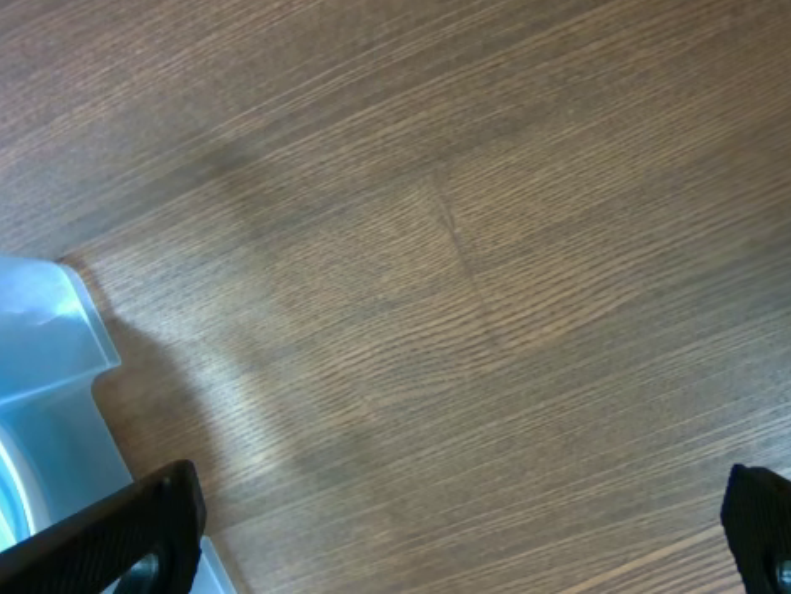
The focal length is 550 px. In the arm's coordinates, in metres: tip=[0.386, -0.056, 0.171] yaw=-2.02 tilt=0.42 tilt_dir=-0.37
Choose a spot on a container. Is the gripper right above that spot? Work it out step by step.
Container: pixel (19, 376)
Spot straight below the gripper: (490, 355)
Error right in the picture ~ -0.213 m
Error up in the picture ~ -0.006 m
Picture right, in the arm's axes = (cos(yaw), sin(yaw)) = (cos(-2.02), sin(-2.02)) = (-0.434, -0.901)
Picture up, in the arm's axes = (-sin(yaw), cos(yaw)) = (0.901, -0.434)
Move = error right * picture right + error up * picture up = -0.213 * (-0.434, -0.901) + (-0.006) * (0.901, -0.434) = (0.087, 0.195) m
Target = tip + move = (0.386, -0.056) + (0.087, 0.195) = (0.473, 0.139) m
Length of the move = sqrt(0.087**2 + 0.195**2) = 0.214 m
Lined up (within 0.02 m)? 0.214 >= 0.02, so no
